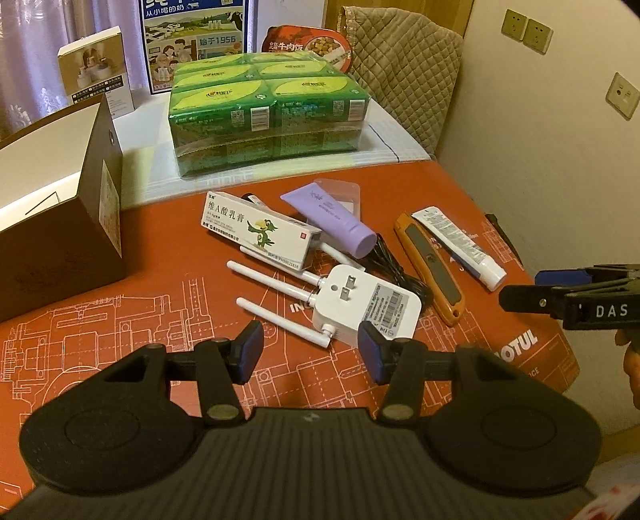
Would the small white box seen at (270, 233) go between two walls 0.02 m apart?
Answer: nope
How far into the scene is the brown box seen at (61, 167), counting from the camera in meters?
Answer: 0.338 m
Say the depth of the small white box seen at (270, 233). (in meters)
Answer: 0.274 m
